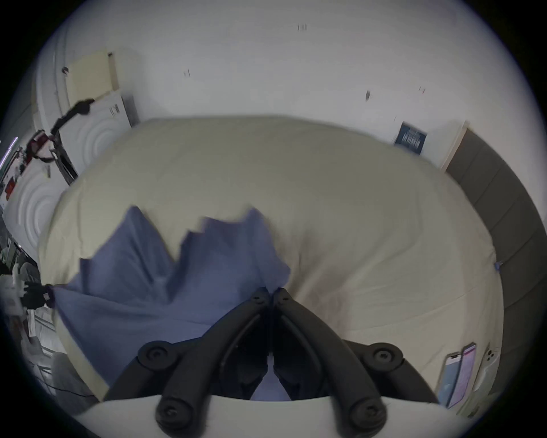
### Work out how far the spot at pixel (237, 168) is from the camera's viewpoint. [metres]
0.365

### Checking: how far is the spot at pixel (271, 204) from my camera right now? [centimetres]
30.1

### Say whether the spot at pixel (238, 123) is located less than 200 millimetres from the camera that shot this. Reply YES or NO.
NO

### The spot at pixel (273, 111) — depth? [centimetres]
70.3

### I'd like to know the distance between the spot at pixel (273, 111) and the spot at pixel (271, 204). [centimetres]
65.3

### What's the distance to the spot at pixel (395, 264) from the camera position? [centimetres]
22.7

